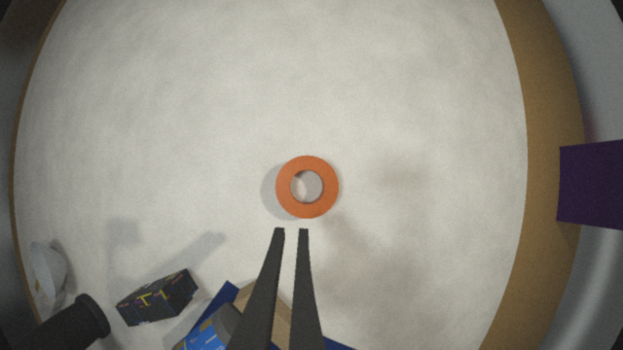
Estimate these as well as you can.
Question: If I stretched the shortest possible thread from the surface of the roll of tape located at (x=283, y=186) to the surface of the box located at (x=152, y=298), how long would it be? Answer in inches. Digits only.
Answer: 5.5

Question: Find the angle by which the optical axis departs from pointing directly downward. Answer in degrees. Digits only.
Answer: 4

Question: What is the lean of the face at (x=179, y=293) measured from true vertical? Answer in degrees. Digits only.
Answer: 0

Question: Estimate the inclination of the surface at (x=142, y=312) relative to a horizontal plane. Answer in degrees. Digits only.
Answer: 0

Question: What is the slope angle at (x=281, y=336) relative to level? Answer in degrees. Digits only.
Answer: 0

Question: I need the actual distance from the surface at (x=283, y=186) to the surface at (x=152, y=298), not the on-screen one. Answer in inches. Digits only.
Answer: 6.9

